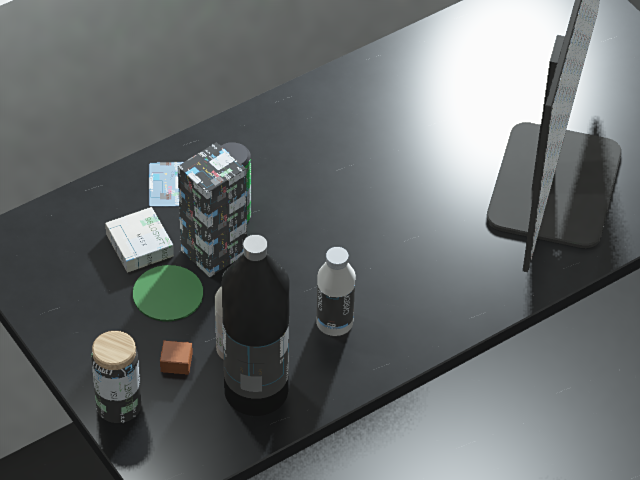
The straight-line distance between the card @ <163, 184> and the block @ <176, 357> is 0.34 m.
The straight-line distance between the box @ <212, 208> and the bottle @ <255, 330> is 0.26 m.
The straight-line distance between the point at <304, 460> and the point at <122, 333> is 1.18 m.
